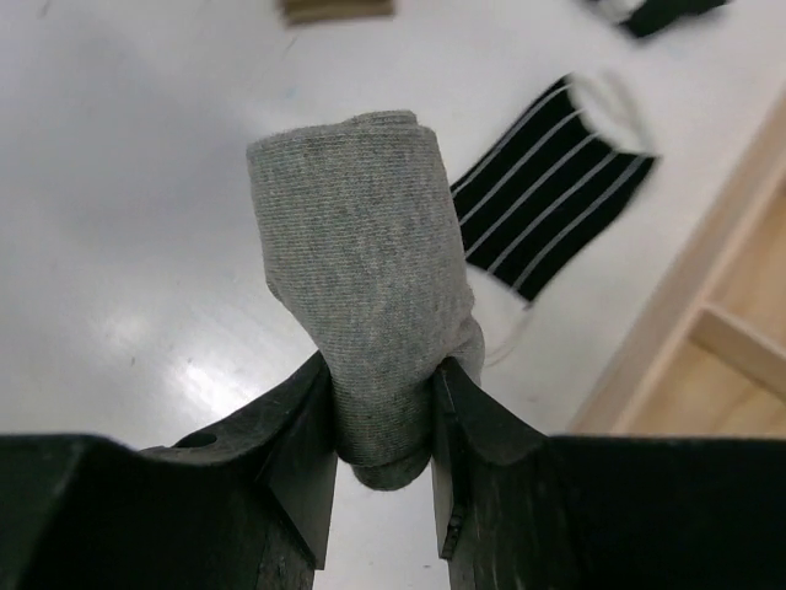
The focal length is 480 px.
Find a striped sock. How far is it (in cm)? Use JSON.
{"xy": [547, 184], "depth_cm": 28.9}
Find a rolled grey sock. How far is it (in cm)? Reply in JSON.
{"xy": [362, 246], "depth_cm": 10.9}
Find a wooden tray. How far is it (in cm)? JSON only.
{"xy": [669, 320], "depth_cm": 25.0}
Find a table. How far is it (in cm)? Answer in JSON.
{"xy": [136, 246], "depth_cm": 29.4}
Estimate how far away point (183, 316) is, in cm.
28.9
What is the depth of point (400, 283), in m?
0.113
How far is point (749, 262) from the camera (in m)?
0.287
